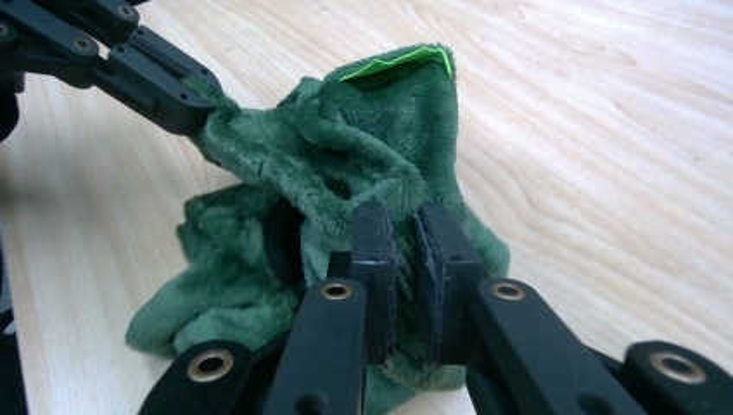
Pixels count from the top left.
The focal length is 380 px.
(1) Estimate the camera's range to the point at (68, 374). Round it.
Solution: 17 centimeters
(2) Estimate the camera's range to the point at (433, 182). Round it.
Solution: 12 centimeters
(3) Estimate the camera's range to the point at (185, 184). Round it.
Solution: 24 centimeters
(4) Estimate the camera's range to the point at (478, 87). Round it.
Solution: 27 centimeters
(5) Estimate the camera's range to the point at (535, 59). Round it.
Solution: 28 centimeters
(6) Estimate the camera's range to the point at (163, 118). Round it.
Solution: 15 centimeters
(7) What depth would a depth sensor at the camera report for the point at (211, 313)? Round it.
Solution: 13 centimeters
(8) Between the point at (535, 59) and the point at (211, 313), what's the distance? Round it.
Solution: 28 centimeters
